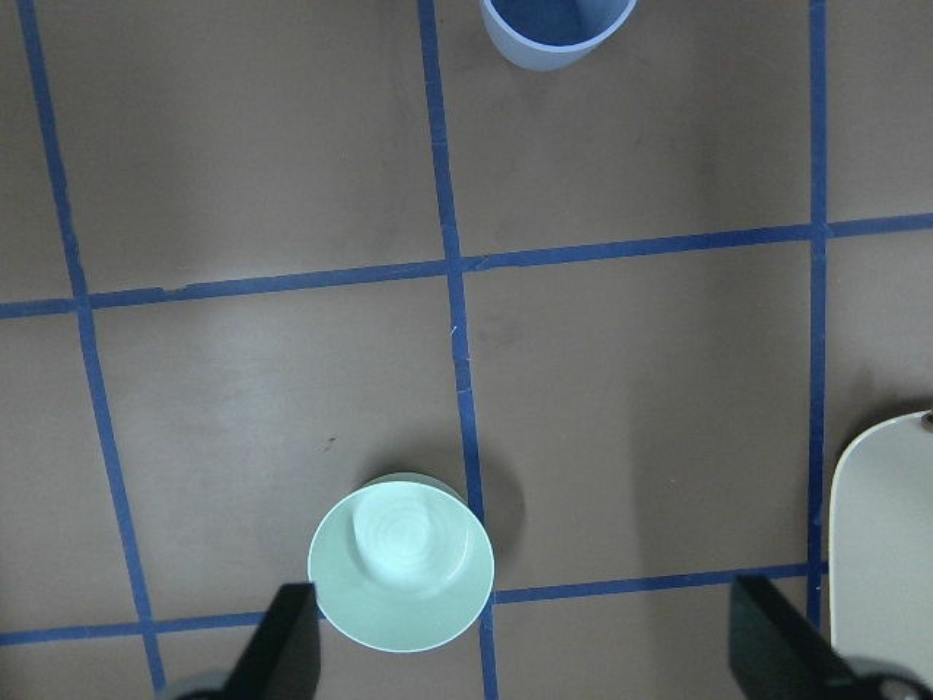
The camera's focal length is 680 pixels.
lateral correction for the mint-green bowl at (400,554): Left
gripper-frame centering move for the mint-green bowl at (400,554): Left 61 mm; down 120 mm
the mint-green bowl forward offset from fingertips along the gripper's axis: 302 mm
